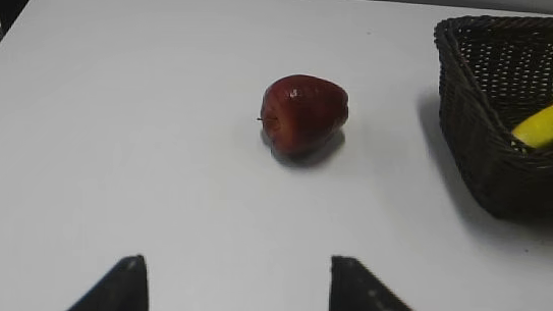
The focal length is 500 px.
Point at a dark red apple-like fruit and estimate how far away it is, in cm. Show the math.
Position in the image: (306, 112)
Opposite edges: (261, 110), (341, 126)
Size in pixels = √((341 - 261)² + (126 - 110)²) = 82 px
Actual size ≈ 7.8 cm
Distance = focal length × actual size / size in pixels = 500 × 7.8 / 82 = 47.6 cm
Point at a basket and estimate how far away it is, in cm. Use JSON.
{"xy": [492, 113], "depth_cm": 39.3}
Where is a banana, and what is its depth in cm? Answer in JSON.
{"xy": [538, 126], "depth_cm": 45.2}
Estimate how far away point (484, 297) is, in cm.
39.0
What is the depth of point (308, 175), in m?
0.474
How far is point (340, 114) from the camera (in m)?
0.468
